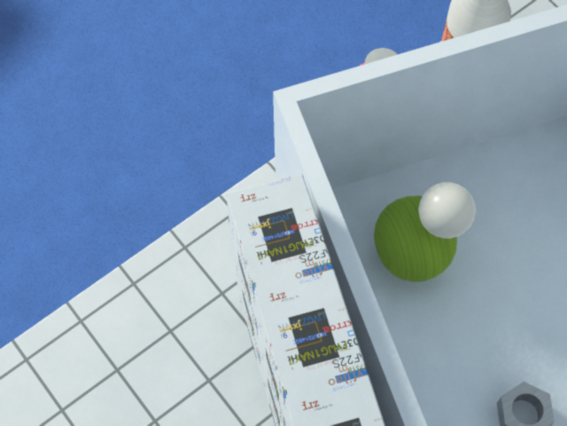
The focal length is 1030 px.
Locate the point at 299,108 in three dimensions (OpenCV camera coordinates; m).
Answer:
(0.011, -0.076, 0.749)

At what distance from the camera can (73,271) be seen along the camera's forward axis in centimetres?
180.4

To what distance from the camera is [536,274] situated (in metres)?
0.872

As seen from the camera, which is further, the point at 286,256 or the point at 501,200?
the point at 501,200

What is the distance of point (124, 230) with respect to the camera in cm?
183.6

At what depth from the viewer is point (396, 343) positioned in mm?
848

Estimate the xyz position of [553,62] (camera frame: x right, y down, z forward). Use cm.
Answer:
(21.9, -12.2, 83.5)

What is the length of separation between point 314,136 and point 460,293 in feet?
0.614

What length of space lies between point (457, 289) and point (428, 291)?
2.5 cm

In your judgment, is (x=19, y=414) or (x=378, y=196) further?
(x=378, y=196)

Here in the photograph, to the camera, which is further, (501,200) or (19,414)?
(501,200)

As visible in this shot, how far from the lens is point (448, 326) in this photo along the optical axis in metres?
0.854

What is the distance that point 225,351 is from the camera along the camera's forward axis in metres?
0.850

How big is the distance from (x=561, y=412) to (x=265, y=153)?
1.139 m

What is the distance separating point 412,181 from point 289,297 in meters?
0.291

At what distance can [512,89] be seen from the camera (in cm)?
85.2

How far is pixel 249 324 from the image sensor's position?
0.815m
